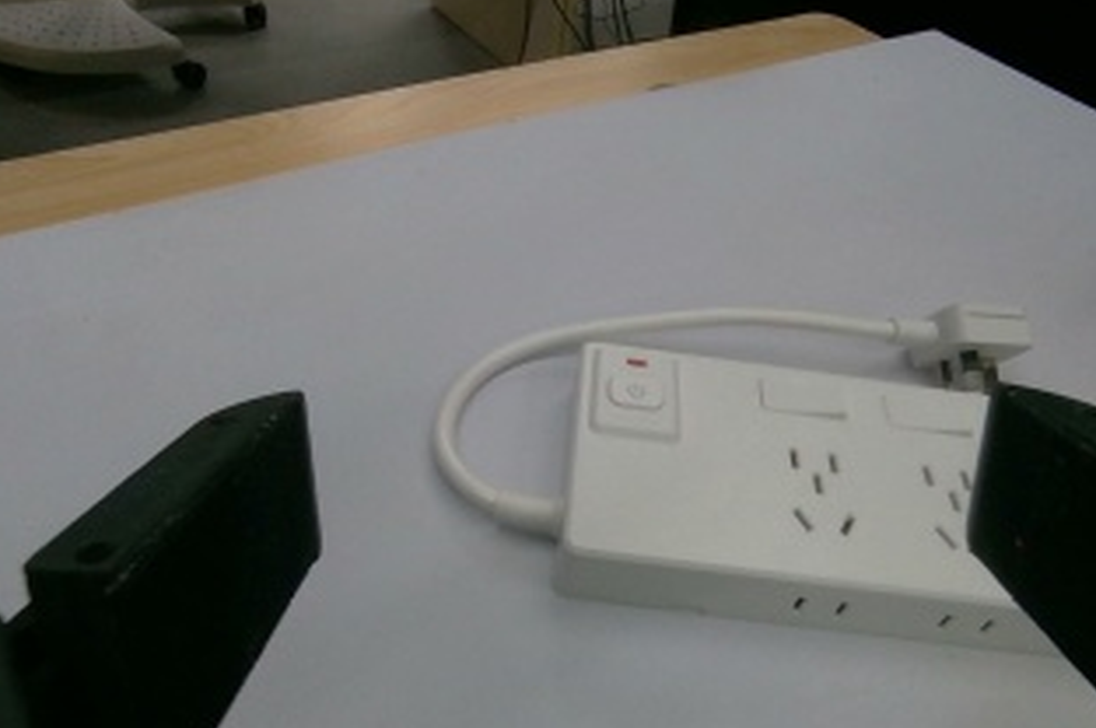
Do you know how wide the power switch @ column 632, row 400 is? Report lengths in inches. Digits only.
1.1
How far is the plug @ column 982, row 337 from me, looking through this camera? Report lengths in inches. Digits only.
11.2
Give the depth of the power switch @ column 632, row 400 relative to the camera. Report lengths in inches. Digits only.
9.7
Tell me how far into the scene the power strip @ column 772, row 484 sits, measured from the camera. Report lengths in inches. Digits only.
9.2
